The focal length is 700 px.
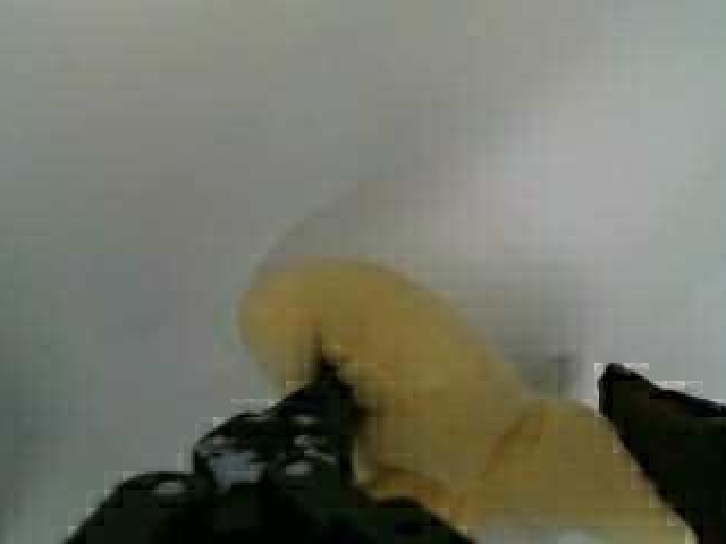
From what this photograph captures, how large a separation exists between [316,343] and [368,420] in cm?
2.2

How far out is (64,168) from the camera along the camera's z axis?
165 mm

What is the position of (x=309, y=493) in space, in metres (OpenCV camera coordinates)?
(-0.008, 0.031, 0.100)

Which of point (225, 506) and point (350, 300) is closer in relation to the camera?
point (225, 506)

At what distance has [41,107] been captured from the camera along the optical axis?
0.16 metres

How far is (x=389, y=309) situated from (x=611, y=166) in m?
0.06

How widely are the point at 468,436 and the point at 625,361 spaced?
4.1 cm

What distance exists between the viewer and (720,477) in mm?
124

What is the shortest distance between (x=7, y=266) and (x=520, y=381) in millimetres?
126

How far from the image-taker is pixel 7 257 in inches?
6.54

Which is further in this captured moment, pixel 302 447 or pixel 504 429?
pixel 504 429

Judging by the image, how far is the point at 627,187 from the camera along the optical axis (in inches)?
6.50

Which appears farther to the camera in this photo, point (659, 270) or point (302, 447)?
point (659, 270)

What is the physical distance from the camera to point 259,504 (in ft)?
0.35

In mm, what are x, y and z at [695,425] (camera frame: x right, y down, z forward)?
(62, 29, 134)

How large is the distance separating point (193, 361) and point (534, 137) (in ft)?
0.32

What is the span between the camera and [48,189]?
0.542 feet

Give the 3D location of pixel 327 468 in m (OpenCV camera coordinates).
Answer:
(-0.005, 0.030, 0.107)

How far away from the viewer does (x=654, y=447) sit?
150mm

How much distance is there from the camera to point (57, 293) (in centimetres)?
16.7

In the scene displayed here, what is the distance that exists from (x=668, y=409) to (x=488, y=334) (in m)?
0.04
